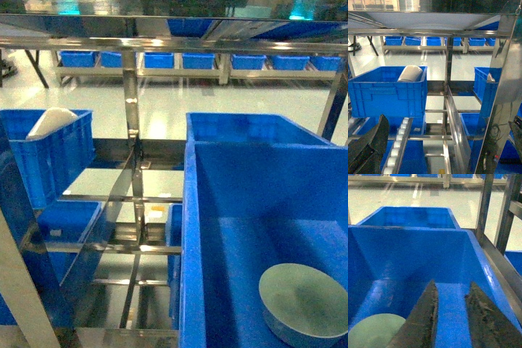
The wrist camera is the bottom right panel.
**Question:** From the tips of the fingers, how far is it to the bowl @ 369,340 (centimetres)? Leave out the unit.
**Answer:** 39.0

